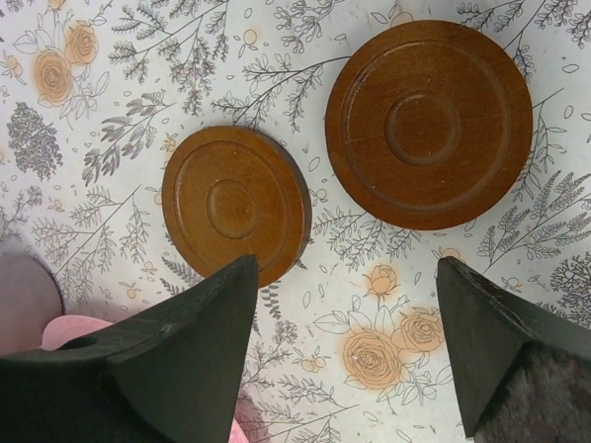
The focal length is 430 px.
How far is the fingertip position from the brown saucer seen at <427, 120>? Measure in mm. Digits only. -> 111
